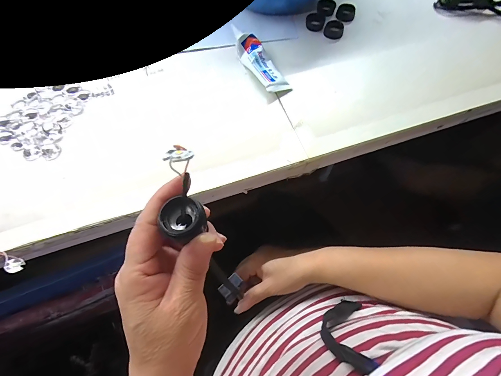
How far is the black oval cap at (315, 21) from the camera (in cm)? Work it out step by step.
Opposite edges: (305, 22), (325, 22)
Actual span: about 3.0 cm
Span in pixels = 325 - 305 = 20 px
Focal length: about 260 px
Distance = focal length * actual span / span in pixels = 260 * 3.0 / 20 = 39.0 cm
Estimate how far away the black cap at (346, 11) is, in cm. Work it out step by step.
Opposite edges: (335, 13), (355, 13)
Actual span: about 3.1 cm
Span in pixels = 355 - 335 = 20 px
Distance = focal length * actual span / span in pixels = 260 * 3.1 / 20 = 40.3 cm
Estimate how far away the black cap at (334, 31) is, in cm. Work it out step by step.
Opposite edges: (323, 30), (343, 30)
Actual span: about 3.0 cm
Span in pixels = 343 - 323 = 20 px
Distance = focal length * actual span / span in pixels = 260 * 3.0 / 20 = 39.0 cm
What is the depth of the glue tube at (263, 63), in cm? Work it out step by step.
Opposite edges: (231, 24), (277, 92)
Actual span: about 11.5 cm
Span in pixels = sqrt((277 - 231)^2 + (92 - 24)^2) = 82 px
Distance = focal length * actual span / span in pixels = 260 * 11.5 / 82 = 36.5 cm
